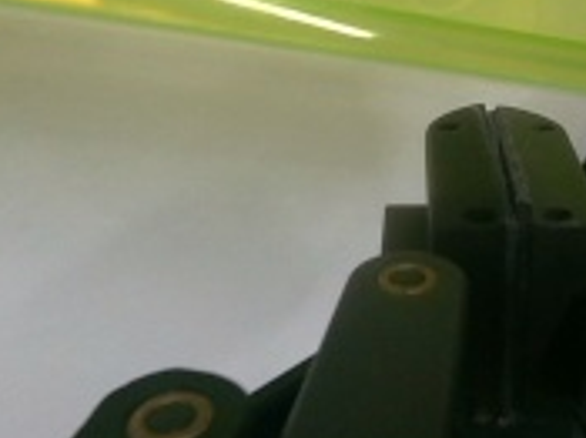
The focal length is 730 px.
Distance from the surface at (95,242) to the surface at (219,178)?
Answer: ~1.0 inches.
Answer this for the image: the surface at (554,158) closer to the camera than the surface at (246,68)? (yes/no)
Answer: Yes.
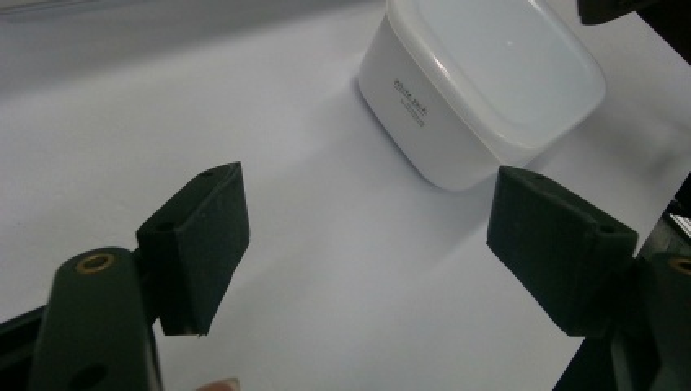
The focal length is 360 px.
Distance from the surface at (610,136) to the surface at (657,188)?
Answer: ~2.3 inches.
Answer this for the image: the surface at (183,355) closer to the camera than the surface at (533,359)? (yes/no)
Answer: Yes.
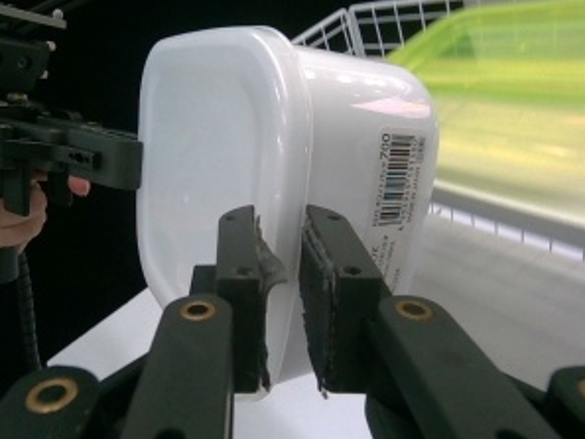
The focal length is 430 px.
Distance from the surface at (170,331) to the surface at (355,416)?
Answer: ~13.9 inches.
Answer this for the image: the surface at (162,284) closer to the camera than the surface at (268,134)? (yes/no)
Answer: No.
